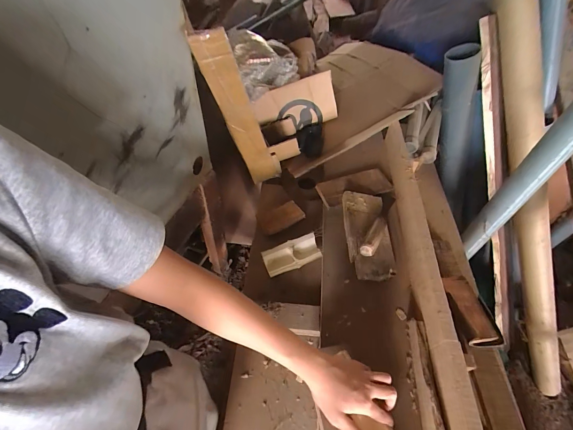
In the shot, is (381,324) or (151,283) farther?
(381,324)

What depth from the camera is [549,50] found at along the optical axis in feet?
2.51

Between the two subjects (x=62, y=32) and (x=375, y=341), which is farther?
(x=375, y=341)

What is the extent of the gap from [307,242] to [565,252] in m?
1.50

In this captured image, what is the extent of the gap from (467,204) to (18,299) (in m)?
1.19

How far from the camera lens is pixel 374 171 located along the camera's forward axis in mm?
777

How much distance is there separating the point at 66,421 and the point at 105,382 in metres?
0.03

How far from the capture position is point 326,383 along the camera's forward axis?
1.204 ft

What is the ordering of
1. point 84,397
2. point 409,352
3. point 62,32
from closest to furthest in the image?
point 84,397 → point 62,32 → point 409,352

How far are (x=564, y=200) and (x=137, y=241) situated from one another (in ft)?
4.91

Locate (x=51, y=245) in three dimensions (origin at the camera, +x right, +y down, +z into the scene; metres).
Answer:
(-0.155, 0.020, 0.186)

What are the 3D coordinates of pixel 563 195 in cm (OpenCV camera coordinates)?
(106.7, -7.7, 108.2)

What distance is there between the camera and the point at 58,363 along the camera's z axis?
0.19m

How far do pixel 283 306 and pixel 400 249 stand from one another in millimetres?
299

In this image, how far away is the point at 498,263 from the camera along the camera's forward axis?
96.1 cm

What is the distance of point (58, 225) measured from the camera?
18.5cm

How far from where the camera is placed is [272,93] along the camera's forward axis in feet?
2.75

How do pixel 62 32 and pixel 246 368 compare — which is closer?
pixel 62 32

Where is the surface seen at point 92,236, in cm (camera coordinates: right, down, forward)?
(-14.4, 1.6, 20.9)

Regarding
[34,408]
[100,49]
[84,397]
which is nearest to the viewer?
[34,408]

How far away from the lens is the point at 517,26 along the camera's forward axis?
0.74 m

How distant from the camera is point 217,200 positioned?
987mm

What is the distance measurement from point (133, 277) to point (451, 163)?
1.07 meters
